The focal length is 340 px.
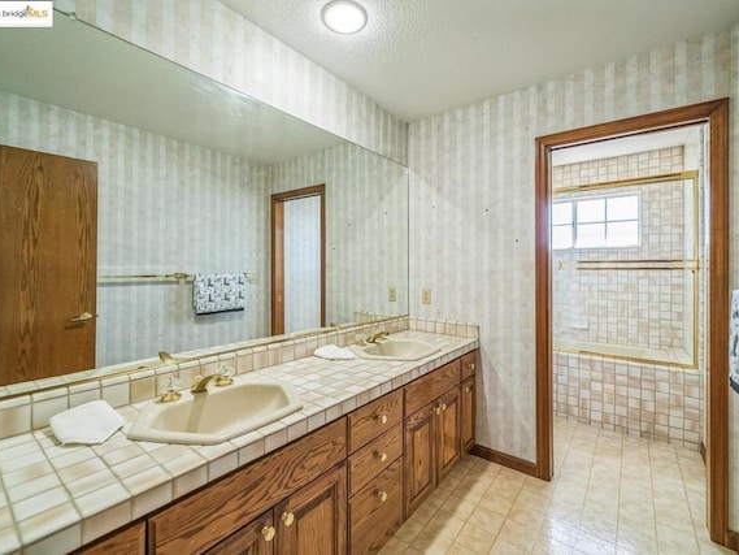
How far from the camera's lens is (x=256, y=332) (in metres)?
1.70

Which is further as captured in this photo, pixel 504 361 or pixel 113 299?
pixel 504 361

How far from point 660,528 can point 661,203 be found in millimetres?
3029

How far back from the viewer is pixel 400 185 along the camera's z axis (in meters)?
2.58

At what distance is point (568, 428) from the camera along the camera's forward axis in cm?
263

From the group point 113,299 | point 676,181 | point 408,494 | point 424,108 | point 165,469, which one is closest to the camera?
point 165,469

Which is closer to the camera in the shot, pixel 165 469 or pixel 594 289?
pixel 165 469

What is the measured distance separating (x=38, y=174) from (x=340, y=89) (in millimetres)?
1511

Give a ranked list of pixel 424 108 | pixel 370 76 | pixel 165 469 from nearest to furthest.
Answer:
pixel 165 469 → pixel 370 76 → pixel 424 108

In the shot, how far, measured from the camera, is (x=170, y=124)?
1.41m

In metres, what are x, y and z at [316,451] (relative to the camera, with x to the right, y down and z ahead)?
(-0.17, 0.58, 1.14)

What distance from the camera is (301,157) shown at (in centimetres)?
191

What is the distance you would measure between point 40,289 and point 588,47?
2.53m

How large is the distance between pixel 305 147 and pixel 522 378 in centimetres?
192

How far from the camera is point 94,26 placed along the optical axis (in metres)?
1.17

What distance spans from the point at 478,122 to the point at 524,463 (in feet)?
7.34

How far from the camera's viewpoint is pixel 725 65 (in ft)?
4.87

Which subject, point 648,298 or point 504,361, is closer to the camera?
point 504,361

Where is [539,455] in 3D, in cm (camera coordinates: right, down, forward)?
(105, 109, 201)

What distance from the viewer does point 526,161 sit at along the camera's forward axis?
2.04m

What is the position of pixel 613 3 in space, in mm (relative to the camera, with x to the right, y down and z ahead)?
(1042, -1167, 1374)

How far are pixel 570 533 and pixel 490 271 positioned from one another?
4.72 ft

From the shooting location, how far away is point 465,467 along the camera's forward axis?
2.16 m
